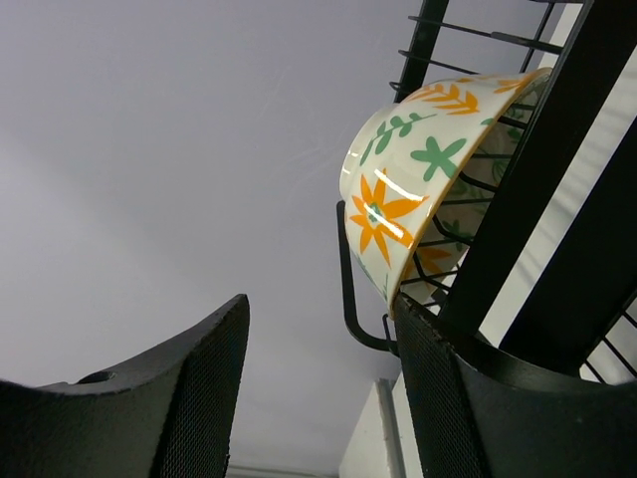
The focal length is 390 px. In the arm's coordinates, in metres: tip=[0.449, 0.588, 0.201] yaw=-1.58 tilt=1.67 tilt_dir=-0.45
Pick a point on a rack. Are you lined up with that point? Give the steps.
Rack: at (600, 35)
Where the gripper would land if lowered straight down: (464, 320)
Offset right in the picture ≈ 0.101 m
Offset up in the picture ≈ -0.008 m (measured in the arm's xy plane; from this camera angle, the point appears above the landing spot)
Picture right, in the arm's axes = (cos(yaw), sin(yaw)) = (cos(-1.58), sin(-1.58)) = (-0.009, -1.000)
Picture up, in the arm's axes = (-sin(yaw), cos(yaw)) = (1.000, -0.009)
Move = offset right × picture right + offset up × picture up = 0.101 × (-0.009, -1.000) + (-0.008) × (1.000, -0.009) = (-0.009, -0.101) m
Target = tip + move = (0.449, 0.588) + (-0.009, -0.101) = (0.440, 0.487) m
Length of the move = √((-0.009)² + (-0.101)²) = 0.101 m
Lined up (within 0.02 m)? 0.101 ≥ 0.02, so no
